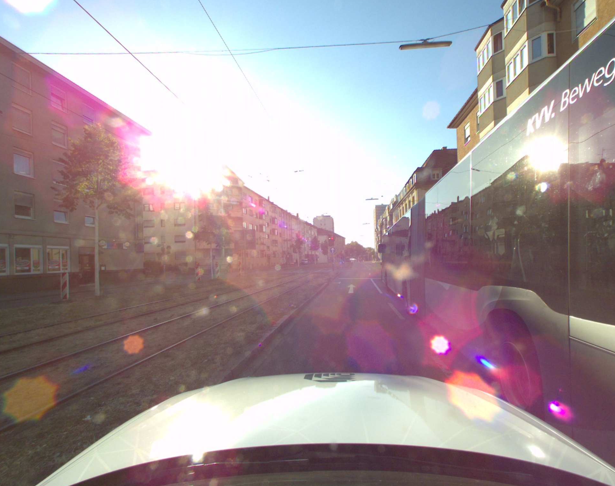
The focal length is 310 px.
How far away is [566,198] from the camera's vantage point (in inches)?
74.4

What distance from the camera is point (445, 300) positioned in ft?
15.2

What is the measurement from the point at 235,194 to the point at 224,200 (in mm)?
2072

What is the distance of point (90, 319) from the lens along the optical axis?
8869 mm

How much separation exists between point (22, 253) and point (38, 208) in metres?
5.38

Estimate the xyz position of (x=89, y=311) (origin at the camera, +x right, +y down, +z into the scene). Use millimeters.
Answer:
(-6958, 2178, 10383)

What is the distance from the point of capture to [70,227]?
2413cm

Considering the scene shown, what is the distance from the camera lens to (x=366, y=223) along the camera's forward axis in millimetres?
62077

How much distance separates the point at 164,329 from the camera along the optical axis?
23.0ft

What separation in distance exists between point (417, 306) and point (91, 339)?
22.4ft

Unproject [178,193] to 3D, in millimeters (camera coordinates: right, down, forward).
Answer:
(-21326, -8033, 53953)

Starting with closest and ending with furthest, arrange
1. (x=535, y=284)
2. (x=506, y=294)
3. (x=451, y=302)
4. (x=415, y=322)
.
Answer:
(x=535, y=284) < (x=506, y=294) < (x=451, y=302) < (x=415, y=322)

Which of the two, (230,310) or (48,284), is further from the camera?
(48,284)

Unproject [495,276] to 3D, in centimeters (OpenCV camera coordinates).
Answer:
(179, 31, 283)

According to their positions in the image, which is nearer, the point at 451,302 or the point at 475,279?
the point at 475,279

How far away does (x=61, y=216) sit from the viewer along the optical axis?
951 inches

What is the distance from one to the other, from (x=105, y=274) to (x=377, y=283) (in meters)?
22.8

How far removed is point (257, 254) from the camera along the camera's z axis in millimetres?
66616

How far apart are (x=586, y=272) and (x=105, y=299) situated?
1498 cm

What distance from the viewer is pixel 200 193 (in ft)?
176

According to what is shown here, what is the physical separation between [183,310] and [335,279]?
1403 cm

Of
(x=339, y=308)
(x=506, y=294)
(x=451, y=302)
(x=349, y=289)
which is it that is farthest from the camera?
(x=349, y=289)

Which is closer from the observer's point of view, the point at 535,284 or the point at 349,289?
the point at 535,284
